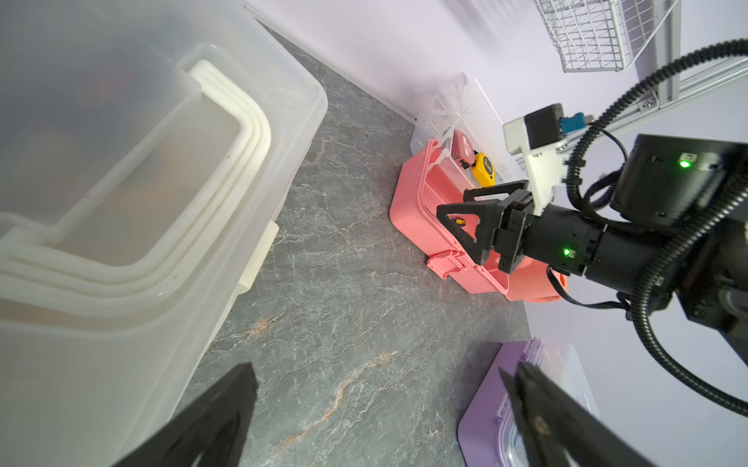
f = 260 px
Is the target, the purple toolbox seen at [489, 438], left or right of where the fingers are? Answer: Confirmed: right.
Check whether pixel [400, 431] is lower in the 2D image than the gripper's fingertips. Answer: Yes.
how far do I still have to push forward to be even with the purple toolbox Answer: Around 13.3cm forward.
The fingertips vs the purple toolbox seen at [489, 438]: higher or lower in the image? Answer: In the image, the fingertips appear higher than the purple toolbox seen at [489, 438].
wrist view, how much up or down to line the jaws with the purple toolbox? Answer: About 30.4cm down.
